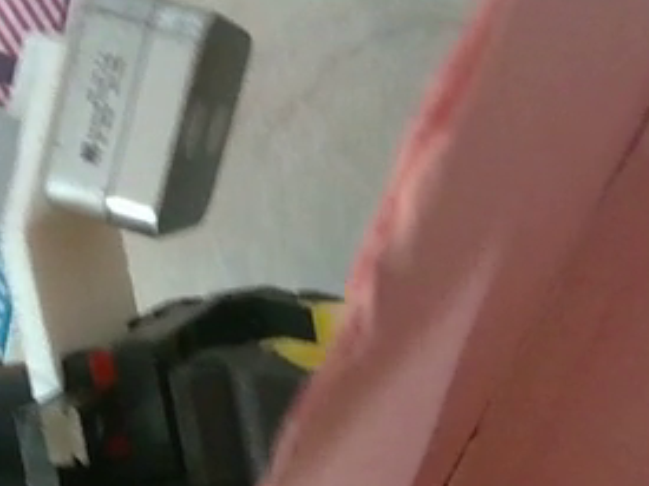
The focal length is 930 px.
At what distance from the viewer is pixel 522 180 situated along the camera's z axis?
0.07 metres

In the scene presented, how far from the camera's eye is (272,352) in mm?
162

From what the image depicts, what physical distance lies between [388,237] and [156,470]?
102 millimetres

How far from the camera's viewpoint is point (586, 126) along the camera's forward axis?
2.93 inches

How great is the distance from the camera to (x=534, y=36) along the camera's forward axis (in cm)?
6.8

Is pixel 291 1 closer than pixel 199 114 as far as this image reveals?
No

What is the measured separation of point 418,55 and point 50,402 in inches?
6.44

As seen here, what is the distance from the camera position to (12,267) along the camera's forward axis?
0.548 ft

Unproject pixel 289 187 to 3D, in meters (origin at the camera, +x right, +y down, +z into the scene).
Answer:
(-0.013, -0.019, 0.330)

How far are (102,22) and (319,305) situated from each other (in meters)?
0.08

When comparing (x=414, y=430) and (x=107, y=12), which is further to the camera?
(x=107, y=12)

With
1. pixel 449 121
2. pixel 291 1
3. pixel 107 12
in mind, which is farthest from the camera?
pixel 291 1

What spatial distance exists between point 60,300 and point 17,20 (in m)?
0.49

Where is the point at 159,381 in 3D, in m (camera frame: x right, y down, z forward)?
(-0.029, 0.024, 0.162)

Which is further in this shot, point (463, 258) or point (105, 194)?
point (105, 194)

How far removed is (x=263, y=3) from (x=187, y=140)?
20.3cm

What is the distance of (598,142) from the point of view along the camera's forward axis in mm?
76

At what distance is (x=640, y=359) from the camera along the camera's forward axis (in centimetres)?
8.2

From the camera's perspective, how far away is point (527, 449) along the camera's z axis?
0.09 meters

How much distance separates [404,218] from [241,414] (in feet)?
0.29

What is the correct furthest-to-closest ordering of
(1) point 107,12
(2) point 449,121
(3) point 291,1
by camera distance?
(3) point 291,1
(1) point 107,12
(2) point 449,121

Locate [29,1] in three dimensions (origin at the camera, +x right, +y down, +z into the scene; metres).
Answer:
(-0.197, -0.162, 0.606)

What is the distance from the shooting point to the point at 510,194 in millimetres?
74
